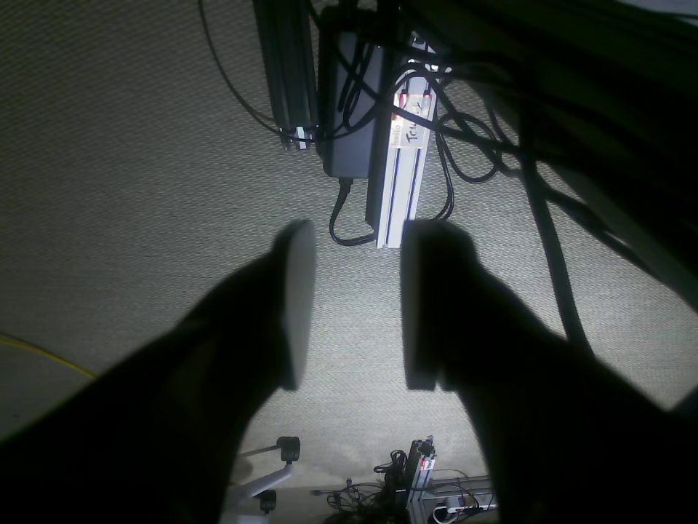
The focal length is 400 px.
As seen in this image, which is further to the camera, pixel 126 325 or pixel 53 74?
pixel 126 325

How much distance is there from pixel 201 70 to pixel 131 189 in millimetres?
224

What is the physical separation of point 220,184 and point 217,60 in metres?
0.179

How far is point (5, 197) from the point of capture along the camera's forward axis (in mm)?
632

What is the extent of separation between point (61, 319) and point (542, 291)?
964 millimetres

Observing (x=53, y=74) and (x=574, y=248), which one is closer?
(x=53, y=74)

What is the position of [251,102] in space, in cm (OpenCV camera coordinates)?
(-13.2, -21.7, 54.6)

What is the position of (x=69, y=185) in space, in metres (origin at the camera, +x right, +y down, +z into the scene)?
(-0.423, -0.116, 0.621)

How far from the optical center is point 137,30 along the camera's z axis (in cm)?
49.3

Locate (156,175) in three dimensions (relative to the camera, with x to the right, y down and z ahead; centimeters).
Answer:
(-28.9, -13.0, 61.4)

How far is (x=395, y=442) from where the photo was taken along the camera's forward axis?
1.173 metres

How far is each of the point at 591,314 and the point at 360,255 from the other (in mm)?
551

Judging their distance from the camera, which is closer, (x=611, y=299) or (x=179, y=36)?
(x=179, y=36)

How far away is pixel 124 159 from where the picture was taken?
0.597 meters

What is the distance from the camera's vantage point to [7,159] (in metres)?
0.594

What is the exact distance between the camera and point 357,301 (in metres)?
0.799

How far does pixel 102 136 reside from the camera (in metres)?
0.575

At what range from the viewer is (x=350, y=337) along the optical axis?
0.870m

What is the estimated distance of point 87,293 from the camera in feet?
2.487

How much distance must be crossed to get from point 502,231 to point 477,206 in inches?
3.05

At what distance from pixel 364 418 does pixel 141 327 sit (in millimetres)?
613
